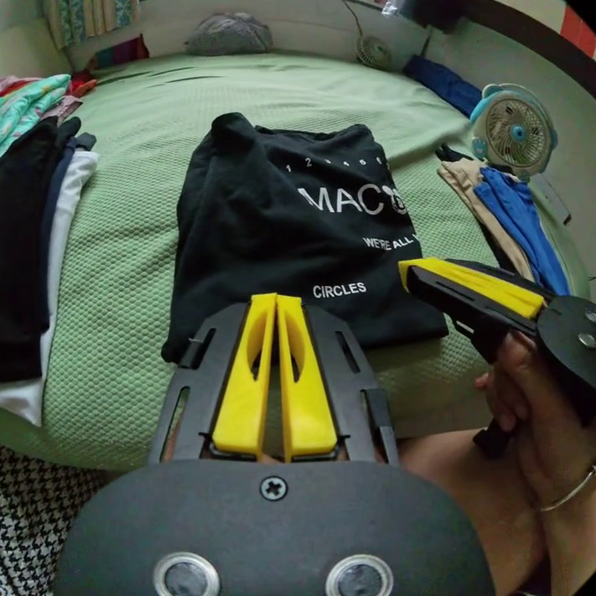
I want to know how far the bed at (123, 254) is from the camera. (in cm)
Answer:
About 21.8 centimetres.
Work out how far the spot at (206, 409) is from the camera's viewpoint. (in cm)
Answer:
About 6.6 centimetres.
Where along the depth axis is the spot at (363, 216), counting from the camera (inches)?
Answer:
The spot at (363, 216) sits about 10.7 inches away.
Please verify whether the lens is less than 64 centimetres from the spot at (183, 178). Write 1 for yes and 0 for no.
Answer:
1
